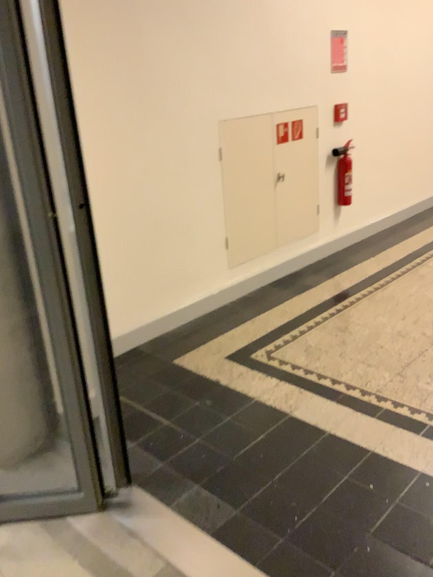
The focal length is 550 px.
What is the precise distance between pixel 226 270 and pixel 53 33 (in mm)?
2039

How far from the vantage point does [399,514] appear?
1.91 metres

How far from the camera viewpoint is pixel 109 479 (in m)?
2.08

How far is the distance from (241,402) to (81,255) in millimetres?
1192

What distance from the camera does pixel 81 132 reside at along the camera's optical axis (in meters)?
2.79

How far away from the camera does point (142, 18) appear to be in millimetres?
2878

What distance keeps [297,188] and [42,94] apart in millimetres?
2871

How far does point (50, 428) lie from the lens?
7.18ft

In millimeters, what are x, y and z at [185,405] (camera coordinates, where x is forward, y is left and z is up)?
(2633, 147, -557)

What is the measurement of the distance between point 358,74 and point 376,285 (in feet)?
6.14

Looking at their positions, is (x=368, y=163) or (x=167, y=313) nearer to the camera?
(x=167, y=313)

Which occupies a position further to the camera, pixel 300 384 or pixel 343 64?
pixel 343 64

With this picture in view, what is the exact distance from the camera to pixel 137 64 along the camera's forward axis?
292 cm

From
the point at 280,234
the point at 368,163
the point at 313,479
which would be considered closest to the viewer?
the point at 313,479

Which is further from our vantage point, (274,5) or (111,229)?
(274,5)

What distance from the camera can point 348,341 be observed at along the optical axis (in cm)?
314

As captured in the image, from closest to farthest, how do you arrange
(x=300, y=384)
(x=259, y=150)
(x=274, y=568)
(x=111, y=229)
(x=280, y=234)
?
1. (x=274, y=568)
2. (x=300, y=384)
3. (x=111, y=229)
4. (x=259, y=150)
5. (x=280, y=234)

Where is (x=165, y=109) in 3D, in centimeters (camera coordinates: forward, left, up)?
(313, 30, 103)

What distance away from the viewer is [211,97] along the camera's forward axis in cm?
337

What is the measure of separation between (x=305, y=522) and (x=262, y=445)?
44 centimetres

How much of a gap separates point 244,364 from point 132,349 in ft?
2.26

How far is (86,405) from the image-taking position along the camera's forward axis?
6.40 ft

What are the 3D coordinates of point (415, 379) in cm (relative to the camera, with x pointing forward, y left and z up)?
(266, -95, -44)
